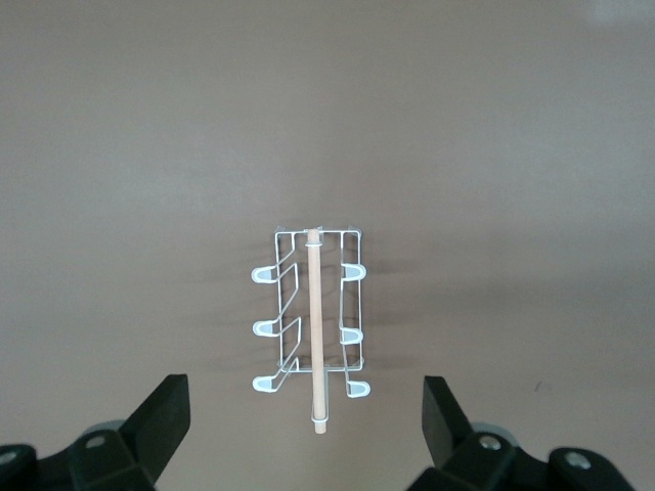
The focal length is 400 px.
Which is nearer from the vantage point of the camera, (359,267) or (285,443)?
(359,267)

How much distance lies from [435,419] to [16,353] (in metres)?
0.767

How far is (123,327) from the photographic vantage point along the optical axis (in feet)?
2.126

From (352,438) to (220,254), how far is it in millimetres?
380

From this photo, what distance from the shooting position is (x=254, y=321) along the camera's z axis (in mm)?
648

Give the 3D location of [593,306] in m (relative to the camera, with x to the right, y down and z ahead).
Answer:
(0.429, 0.092, 0.643)

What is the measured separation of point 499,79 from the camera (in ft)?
1.983

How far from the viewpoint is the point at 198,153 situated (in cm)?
61.8

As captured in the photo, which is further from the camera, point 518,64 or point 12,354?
point 12,354

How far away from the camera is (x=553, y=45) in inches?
23.57

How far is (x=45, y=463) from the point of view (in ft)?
0.339

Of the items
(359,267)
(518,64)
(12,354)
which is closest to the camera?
(359,267)

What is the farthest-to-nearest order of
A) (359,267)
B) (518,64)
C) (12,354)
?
(12,354) → (518,64) → (359,267)

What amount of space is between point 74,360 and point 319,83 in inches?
23.74

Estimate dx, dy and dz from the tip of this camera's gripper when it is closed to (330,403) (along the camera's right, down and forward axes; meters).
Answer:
(0.009, 0.195, 0.499)

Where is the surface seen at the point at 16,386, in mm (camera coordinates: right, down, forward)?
(-524, 228, 658)

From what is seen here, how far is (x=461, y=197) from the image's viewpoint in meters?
0.625

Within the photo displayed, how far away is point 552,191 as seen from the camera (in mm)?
623

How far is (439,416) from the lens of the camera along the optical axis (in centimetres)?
12.8

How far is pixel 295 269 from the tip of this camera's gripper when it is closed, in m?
0.474

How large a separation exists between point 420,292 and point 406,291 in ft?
0.071

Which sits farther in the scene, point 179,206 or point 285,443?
point 285,443

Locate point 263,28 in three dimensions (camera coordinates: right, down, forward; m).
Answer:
(-0.102, -0.337, 0.597)

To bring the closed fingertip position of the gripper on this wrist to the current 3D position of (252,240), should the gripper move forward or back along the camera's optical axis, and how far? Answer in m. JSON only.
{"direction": "forward", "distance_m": 0.468}

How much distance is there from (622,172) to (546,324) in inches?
10.59

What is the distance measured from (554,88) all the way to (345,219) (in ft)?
1.244

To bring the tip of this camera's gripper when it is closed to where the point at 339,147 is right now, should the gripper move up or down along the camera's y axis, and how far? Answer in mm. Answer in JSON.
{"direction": "up", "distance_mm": 221}
